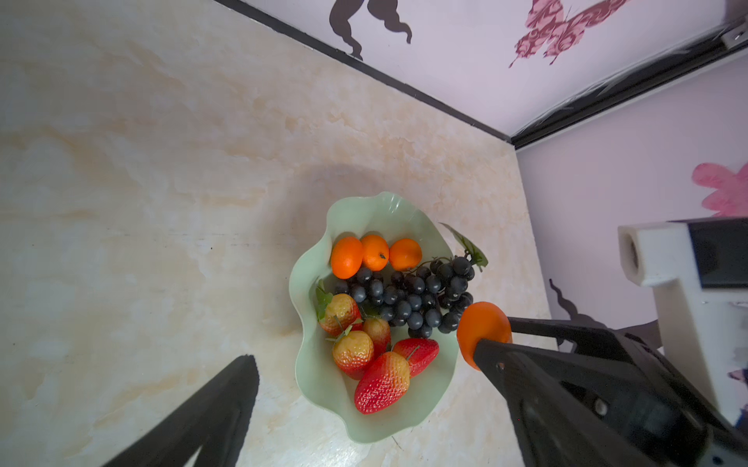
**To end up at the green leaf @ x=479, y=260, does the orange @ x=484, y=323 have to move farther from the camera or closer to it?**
farther

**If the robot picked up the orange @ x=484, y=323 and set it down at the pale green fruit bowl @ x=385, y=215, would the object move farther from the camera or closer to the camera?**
farther

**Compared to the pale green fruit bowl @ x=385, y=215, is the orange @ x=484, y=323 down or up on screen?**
down

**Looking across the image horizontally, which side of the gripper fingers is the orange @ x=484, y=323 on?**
right

